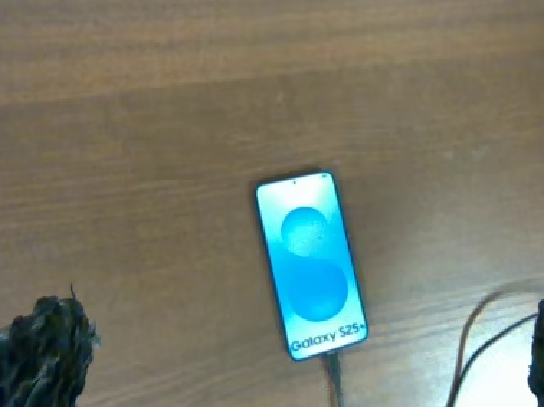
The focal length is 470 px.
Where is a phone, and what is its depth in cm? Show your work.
Position in the image: (321, 307)
Opposite edges: (291, 178), (330, 349)
Size in the image = sqrt((330 - 291)**2 + (349 - 178)**2) = 175 px
True size ~ 15.6 cm
Depth = focal length * true size / size in the image = 470 * 15.6 / 175 = 41.9 cm
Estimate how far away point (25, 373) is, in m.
0.075
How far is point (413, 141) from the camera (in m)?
0.473
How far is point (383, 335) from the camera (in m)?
0.437
